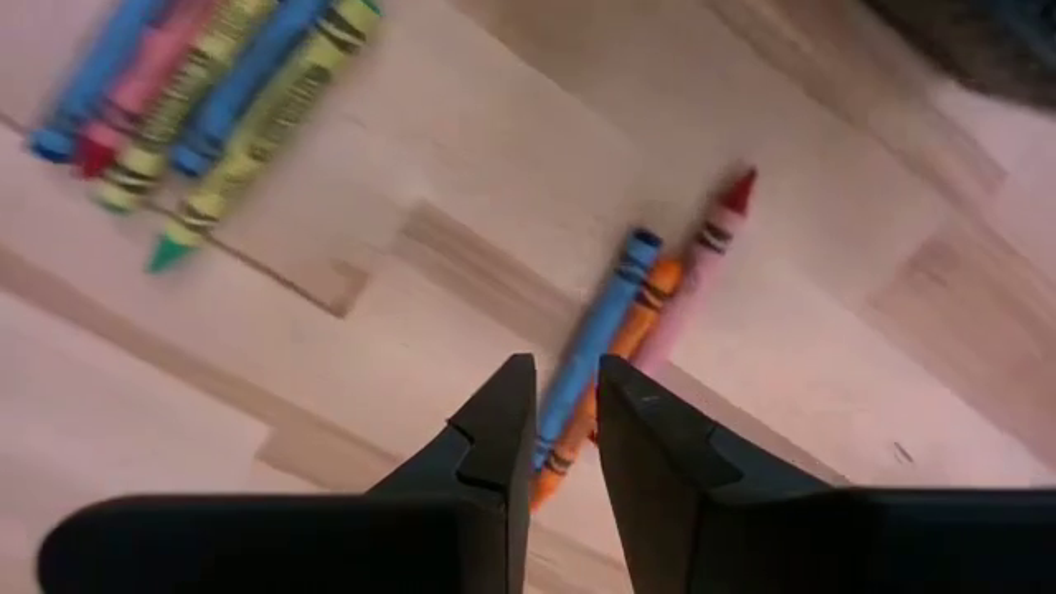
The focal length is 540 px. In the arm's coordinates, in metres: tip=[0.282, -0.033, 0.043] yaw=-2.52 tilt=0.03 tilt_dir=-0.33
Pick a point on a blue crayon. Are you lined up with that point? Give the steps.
Blue crayon: at (603, 322)
Where the gripper would land: (564, 301)
Gap right in the picture ≈ 0.011 m
Gap up in the picture ≈ -0.005 m
Picture right, in the arm's axes = (cos(yaw), sin(yaw)) = (cos(-2.52), sin(-2.52)) = (-0.813, -0.582)
Picture up, in the arm's axes = (-sin(yaw), cos(yaw)) = (0.582, -0.813)
Move = gap right × picture right + gap up × picture up = 0.011 × (-0.813, -0.582) + (-0.005) × (0.582, -0.813) = (-0.012, -0.002) m
Target = tip + move = (0.282, -0.033) + (-0.012, -0.002) = (0.270, -0.035) m
Length of the move = √((-0.012)² + (-0.002)²) = 0.012 m
Lined up (within 0.02 m)? 0.012 < 0.02, so yes
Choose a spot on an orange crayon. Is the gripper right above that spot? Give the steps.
Orange crayon: at (665, 274)
Where the gripper would land: (564, 301)
Gap right in the picture ≈ 0.028 m
Gap up in the picture ≈ 0.010 m
Picture right, in the arm's axes = (cos(yaw), sin(yaw)) = (cos(-2.52), sin(-2.52)) = (-0.813, -0.582)
Picture up, in the arm's axes = (-sin(yaw), cos(yaw)) = (0.582, -0.813)
Move = gap right × picture right + gap up × picture up = 0.028 × (-0.813, -0.582) + 0.010 × (0.582, -0.813) = (-0.017, -0.024) m
Target = tip + move = (0.282, -0.033) + (-0.017, -0.024) = (0.265, -0.057) m
Length of the move = √((-0.017)² + (-0.024)²) = 0.029 m
Lined up (within 0.02 m)? 0.029 ≥ 0.02, so no
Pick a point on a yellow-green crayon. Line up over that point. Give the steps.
Yellow-green crayon: at (276, 106)
Where the gripper would land: (564, 301)
Gap right in the picture ≈ -0.072 m
Gap up in the picture ≈ 0.054 m
Picture right, in the arm's axes = (cos(yaw), sin(yaw)) = (cos(-2.52), sin(-2.52)) = (-0.813, -0.582)
Picture up, in the arm's axes = (-sin(yaw), cos(yaw)) = (0.582, -0.813)
Move = gap right × picture right + gap up × picture up = -0.072 × (-0.813, -0.582) + 0.054 × (0.582, -0.813) = (0.090, -0.002) m
Target = tip + move = (0.282, -0.033) + (0.090, -0.002) = (0.372, -0.035) m
Length of the move = √(0.090² + (-0.002)²) = 0.090 m
Lined up to begin with (within 0.02 m)? 0.090 ≥ 0.02, so no
